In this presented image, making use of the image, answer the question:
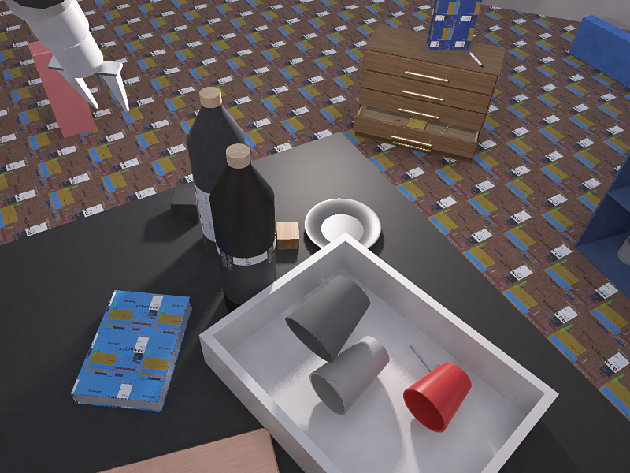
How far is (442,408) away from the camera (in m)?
0.707

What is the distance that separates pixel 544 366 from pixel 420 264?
0.260m

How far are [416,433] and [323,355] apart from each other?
0.554ft

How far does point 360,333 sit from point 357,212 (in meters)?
0.267

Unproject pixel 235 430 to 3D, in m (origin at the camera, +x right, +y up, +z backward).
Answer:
(-0.110, -0.271, -0.747)

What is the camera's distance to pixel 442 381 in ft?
2.402

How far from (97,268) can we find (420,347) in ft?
1.856

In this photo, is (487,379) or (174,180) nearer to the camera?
(487,379)

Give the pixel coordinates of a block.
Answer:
(287, 235)

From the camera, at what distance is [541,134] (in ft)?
8.300

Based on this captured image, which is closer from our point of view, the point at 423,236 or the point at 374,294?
the point at 374,294

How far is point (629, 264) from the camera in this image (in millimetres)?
1978

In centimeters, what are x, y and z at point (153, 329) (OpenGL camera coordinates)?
(-24.7, -14.1, -81.8)

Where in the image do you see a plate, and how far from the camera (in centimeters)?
[341,221], 102.6 centimeters

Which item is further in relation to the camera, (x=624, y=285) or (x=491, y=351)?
(x=624, y=285)

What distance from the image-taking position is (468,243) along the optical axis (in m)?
2.037

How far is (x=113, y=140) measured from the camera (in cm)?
238.8

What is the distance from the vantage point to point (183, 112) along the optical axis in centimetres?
255.2

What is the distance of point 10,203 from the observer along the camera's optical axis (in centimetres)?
209.9
